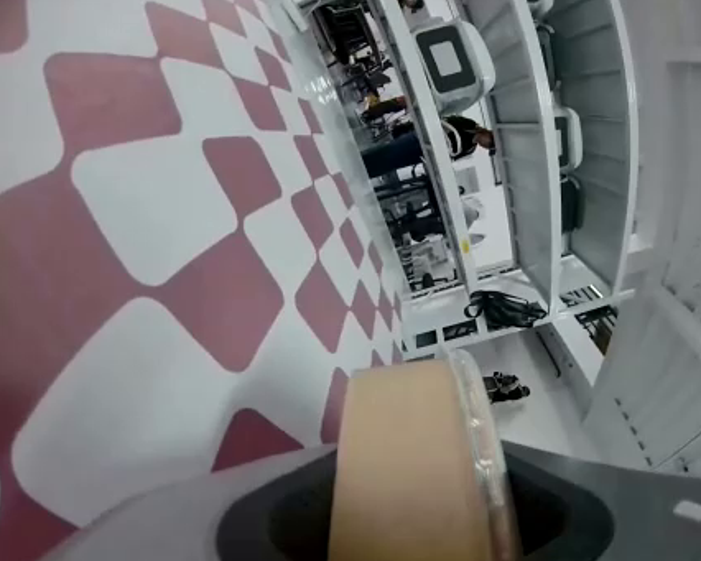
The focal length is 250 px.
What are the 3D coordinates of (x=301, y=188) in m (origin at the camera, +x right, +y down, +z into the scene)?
(-0.061, -0.112, 0.310)

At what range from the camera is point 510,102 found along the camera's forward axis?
37.69 inches

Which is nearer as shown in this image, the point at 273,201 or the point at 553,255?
the point at 273,201

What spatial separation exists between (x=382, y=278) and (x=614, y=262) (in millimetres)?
1443

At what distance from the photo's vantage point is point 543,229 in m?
0.99

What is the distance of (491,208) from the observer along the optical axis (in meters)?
6.05

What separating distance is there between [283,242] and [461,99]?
3.124 feet

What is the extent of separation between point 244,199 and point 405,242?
14.043 ft

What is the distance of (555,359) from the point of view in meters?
4.15

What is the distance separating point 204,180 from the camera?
17.2 centimetres

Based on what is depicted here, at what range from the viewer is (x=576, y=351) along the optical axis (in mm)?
3352

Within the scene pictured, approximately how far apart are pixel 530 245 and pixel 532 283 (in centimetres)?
29.2

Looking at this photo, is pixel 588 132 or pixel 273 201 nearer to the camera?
pixel 273 201

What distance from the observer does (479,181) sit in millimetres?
6457

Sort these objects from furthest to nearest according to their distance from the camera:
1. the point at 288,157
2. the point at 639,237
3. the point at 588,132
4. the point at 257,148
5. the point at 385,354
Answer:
the point at 639,237 > the point at 588,132 > the point at 385,354 > the point at 288,157 > the point at 257,148

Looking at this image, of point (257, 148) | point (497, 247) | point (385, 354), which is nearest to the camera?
point (257, 148)

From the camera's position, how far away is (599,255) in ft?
3.46

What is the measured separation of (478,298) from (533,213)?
22.33 inches

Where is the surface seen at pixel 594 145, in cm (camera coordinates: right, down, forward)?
(121.3, -80.6, 86.5)

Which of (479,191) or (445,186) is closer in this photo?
(445,186)

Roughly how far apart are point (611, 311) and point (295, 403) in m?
6.47

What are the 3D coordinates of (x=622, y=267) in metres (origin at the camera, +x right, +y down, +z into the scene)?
(1.467, -0.150, 0.868)

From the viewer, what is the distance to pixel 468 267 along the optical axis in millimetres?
1057
